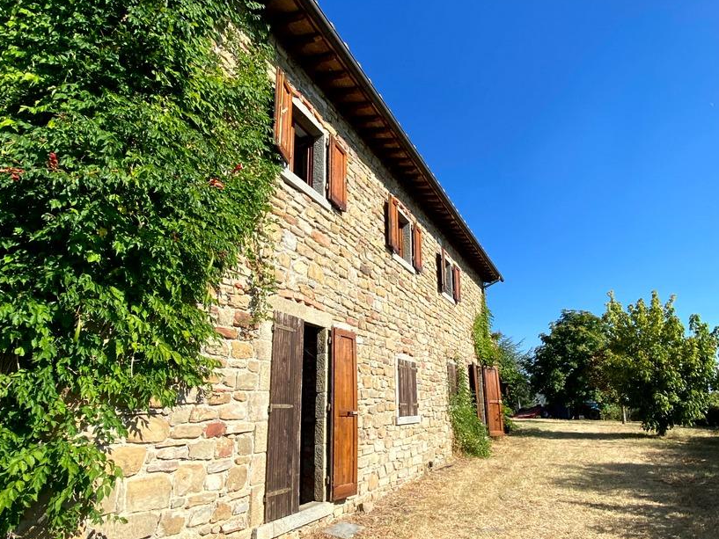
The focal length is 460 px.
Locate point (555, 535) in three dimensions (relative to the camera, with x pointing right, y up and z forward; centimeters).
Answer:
(219, -296, 467)

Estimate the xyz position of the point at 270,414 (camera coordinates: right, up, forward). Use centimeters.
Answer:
(-87, -146, 453)

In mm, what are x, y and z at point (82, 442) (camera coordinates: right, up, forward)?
(-1695, -1079, 2859)

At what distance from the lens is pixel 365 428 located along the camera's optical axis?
6.21 metres

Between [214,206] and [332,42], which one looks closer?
[214,206]

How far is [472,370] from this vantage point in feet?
39.3

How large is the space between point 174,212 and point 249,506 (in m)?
2.68

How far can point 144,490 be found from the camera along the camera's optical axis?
325 centimetres

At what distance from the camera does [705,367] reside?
1305 centimetres

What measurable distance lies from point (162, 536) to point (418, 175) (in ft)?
23.7

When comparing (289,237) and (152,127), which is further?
(289,237)

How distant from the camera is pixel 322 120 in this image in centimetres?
642

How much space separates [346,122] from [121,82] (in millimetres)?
3958

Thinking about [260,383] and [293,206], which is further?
[293,206]

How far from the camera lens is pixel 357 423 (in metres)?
5.82

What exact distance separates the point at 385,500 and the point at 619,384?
454 inches

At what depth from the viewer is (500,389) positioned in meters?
14.2

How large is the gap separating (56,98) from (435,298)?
791 centimetres

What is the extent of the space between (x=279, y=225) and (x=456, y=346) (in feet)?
23.8

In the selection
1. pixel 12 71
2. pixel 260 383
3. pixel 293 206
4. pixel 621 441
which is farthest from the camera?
pixel 621 441

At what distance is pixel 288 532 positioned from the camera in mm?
4491

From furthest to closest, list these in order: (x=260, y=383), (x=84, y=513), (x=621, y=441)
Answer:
(x=621, y=441), (x=260, y=383), (x=84, y=513)

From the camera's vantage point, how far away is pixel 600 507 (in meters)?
5.67
